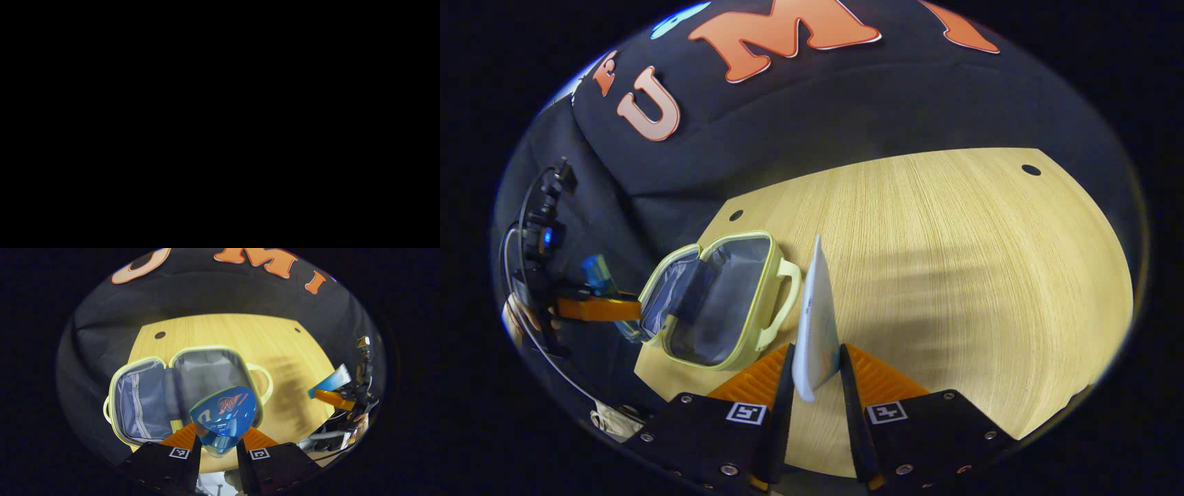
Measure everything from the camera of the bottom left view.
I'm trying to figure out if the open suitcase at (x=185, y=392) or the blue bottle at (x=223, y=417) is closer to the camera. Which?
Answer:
the blue bottle
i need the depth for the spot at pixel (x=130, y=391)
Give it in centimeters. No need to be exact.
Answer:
27 cm
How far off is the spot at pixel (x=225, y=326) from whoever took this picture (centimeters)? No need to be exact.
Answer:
51 cm
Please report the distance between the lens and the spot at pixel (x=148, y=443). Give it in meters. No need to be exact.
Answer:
0.06 m
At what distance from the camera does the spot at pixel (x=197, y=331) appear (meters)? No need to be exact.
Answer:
0.47 m
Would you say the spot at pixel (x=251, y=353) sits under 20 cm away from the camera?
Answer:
no
